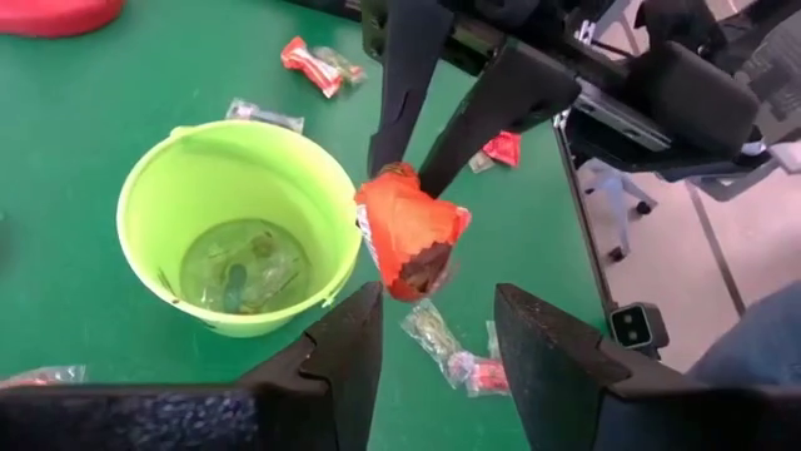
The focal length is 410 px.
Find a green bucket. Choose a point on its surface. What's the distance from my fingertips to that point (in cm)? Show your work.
Where the fingertips would meet: at (441, 300), depth ≈ 11.0 cm
Green bucket: at (232, 169), depth ≈ 31.7 cm
Ahead = object depth − fingertip depth = 31.7 − 11.0 = 20.7 cm
Right of the fingertips ≈ -14.5 cm
Down from the fingertips ≈ -6.6 cm
Distance = √(ahead² + right² + down²) = √(20.7² + (-14.5)² + (-6.6)²) = 26.1 cm
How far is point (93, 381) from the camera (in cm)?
28.4
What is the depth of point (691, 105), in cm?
12.6
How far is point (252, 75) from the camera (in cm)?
45.6
